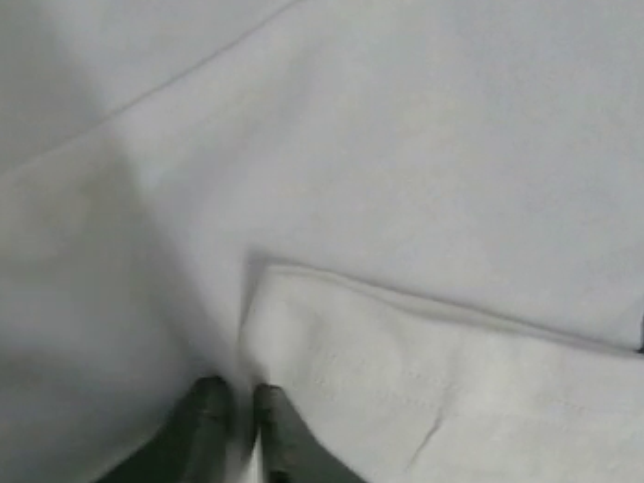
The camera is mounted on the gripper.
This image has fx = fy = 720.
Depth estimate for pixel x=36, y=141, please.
Around 12.2 cm

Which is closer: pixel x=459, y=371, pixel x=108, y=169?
Pixel x=108, y=169

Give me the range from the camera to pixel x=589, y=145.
Around 16.1 cm

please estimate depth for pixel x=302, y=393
Around 15.0 cm

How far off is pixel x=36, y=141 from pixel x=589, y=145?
Around 11.2 cm

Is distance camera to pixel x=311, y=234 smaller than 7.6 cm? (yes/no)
No

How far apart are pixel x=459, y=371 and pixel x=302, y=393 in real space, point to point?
Around 3.6 cm

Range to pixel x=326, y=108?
Around 13.8 cm

